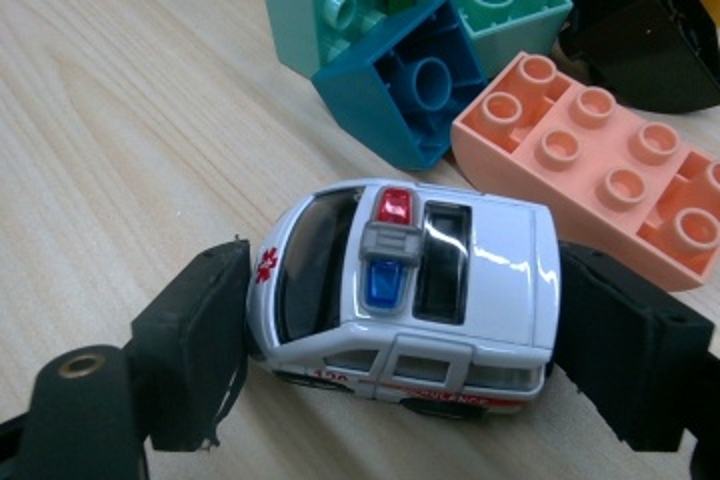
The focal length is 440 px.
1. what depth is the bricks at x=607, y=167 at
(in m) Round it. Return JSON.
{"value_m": 0.10}
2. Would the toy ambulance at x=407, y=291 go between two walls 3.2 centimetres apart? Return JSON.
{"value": false}
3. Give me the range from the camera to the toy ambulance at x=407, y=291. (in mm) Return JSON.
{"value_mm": 74}
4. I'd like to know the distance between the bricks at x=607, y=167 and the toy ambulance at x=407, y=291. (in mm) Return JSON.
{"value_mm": 62}
